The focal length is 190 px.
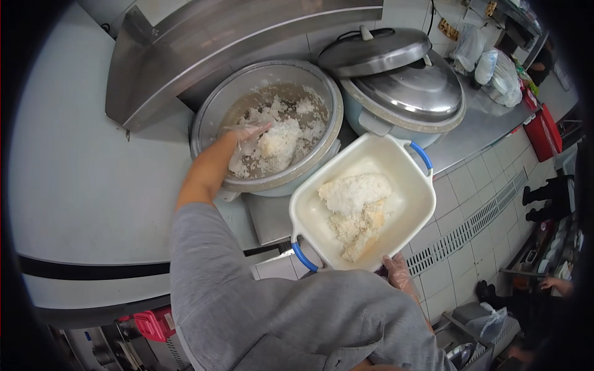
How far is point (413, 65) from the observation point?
15.26 inches

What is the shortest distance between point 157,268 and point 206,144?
15.96 inches

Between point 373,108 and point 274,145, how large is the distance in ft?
0.956

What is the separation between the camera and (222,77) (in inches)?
22.59

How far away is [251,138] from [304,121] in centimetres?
20.9

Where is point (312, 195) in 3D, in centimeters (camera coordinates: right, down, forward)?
(3.9, 3.2, 62.6)

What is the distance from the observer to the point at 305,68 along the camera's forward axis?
0.503 metres

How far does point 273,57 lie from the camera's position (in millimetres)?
619

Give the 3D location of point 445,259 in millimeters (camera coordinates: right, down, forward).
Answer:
(1212, 620, 1159)

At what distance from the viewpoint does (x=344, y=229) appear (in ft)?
1.906

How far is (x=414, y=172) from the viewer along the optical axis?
49.9 centimetres

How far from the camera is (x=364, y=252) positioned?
1.792ft

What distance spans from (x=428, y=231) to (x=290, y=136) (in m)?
1.381

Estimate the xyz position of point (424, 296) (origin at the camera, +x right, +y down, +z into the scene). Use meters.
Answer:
(1.013, 0.908, 1.112)

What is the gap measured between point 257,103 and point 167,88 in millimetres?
501

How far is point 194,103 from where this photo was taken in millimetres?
609

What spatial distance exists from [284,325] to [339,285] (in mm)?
120

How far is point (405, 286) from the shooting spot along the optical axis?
35.7 centimetres
